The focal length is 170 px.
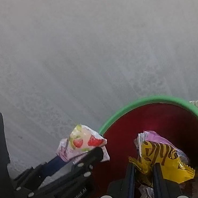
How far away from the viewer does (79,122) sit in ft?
1.444

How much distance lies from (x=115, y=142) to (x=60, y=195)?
22.6 centimetres

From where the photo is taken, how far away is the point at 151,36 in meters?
0.324

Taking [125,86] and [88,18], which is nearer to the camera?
[88,18]

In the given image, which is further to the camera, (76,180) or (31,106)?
(31,106)

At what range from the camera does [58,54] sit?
329mm

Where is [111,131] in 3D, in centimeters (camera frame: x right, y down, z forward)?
(2.5, 6.5, 32.6)

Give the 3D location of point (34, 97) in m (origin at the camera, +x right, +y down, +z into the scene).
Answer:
(-0.156, -0.008, 0.379)

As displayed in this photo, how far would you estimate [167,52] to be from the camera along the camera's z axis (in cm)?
34.7

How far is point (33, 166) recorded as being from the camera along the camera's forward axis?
0.523m

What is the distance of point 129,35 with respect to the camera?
1.054ft

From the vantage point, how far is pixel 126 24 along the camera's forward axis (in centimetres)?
30.6

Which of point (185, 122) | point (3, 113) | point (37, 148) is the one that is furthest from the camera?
point (37, 148)

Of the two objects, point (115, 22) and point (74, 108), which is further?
point (74, 108)

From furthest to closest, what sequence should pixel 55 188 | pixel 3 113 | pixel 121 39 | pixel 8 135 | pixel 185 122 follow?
pixel 8 135 → pixel 3 113 → pixel 121 39 → pixel 185 122 → pixel 55 188

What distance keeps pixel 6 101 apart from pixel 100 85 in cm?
24.4

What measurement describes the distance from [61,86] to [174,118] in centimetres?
25.2

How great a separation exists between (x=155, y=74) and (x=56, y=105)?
0.249 meters

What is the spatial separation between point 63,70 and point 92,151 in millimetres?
214

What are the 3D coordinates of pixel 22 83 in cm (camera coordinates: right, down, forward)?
(-17.8, -4.2, 35.3)

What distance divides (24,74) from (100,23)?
0.631 feet

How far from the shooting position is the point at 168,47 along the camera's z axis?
33.9 centimetres

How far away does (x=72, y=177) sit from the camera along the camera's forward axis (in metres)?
0.141
